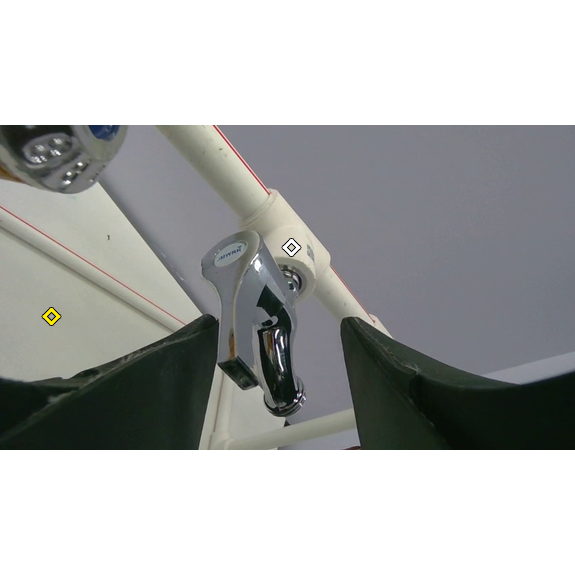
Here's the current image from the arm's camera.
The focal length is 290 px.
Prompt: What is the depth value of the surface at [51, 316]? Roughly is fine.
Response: 404 mm.

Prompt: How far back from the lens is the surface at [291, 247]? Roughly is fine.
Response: 174 mm.

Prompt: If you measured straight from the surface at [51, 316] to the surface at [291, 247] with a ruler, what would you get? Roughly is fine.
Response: 407 mm.

